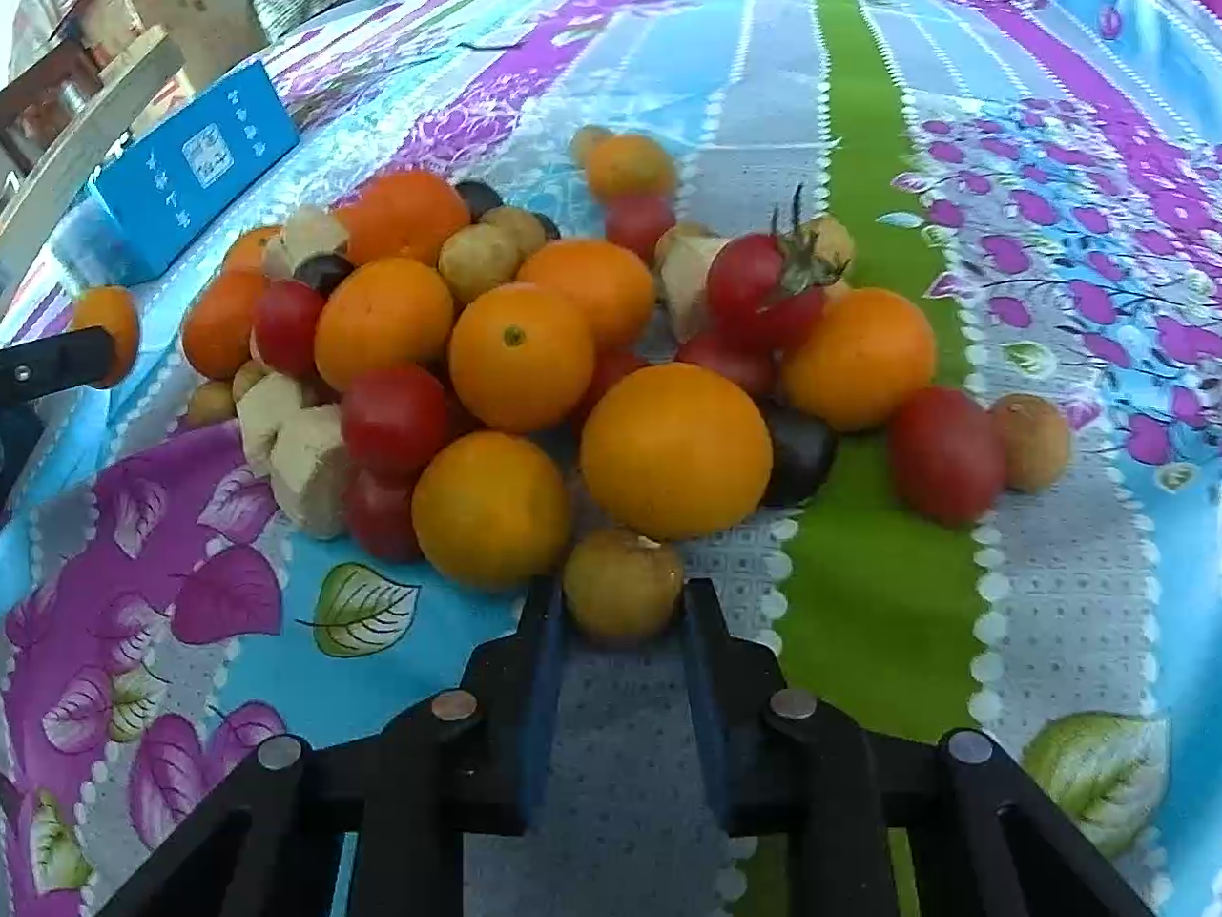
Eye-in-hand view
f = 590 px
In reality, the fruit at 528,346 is 1.3 inches wide.
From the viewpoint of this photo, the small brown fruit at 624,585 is 4.4 inches away.
